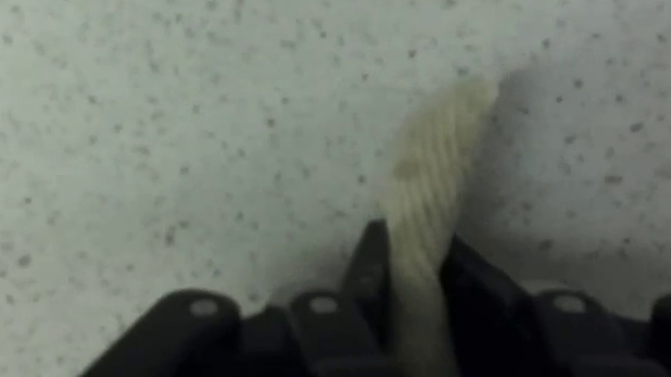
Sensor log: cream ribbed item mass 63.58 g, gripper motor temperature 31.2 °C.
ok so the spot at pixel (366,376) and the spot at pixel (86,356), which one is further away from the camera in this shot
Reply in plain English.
Between the spot at pixel (366,376) and the spot at pixel (86,356), the more distant from the lens is the spot at pixel (86,356).
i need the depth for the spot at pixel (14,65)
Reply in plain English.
The z-distance from the camera to the spot at pixel (14,65) is 6.2 inches.
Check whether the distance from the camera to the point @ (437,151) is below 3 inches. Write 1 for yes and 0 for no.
0
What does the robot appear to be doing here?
Gripping a soft, cord-like item
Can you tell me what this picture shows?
A black gripper holds a cream-coloured, ribbed strip of what looks like fabric or cord over a pale speckled surface.
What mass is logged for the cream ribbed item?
The logged mass is 63.58 g.
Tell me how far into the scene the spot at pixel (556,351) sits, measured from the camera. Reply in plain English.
Looking through the camera, the spot at pixel (556,351) is about 4.5 inches away.
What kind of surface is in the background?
A pale surface with dark speckles
